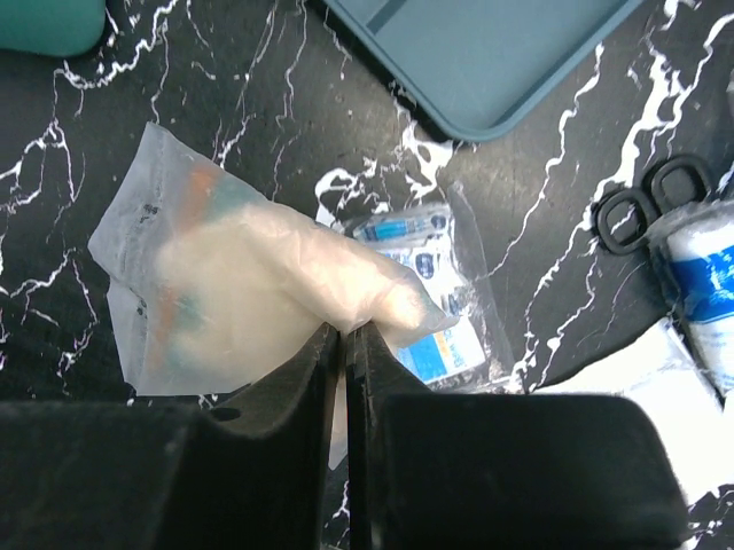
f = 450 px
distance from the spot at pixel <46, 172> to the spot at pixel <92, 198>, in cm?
approx 2.7cm
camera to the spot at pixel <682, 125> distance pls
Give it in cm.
That's 22.5cm.
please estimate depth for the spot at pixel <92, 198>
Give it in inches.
9.4in, roughly.
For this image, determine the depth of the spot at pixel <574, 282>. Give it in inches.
Depth: 9.6in.
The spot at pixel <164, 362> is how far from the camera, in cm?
Roughly 15.6cm from the viewpoint.
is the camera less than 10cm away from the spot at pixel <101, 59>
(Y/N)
N
